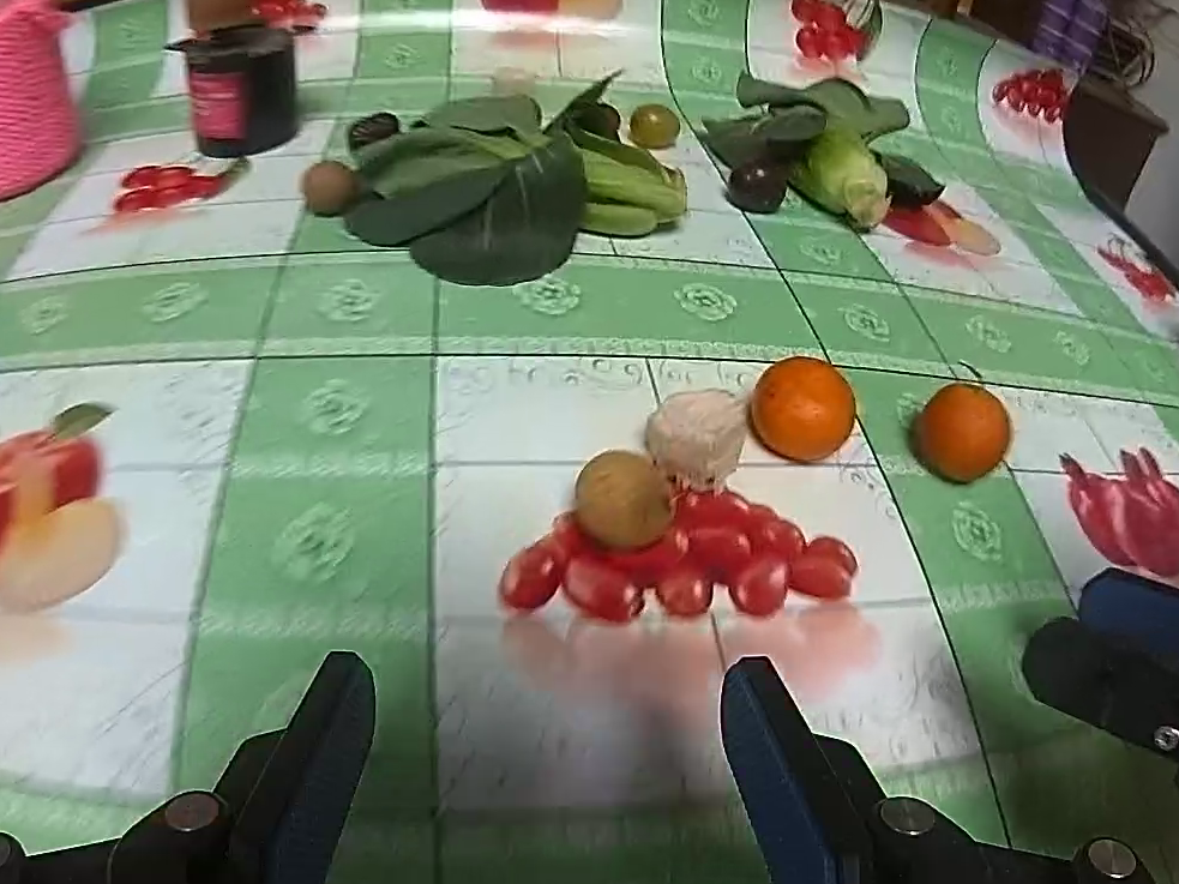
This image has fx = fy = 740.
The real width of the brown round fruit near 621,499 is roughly 1.0 inches.
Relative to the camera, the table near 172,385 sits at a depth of 8.3 inches.
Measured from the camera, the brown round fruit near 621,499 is 7.0 inches away.
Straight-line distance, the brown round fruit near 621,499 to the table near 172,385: 5.7 inches.
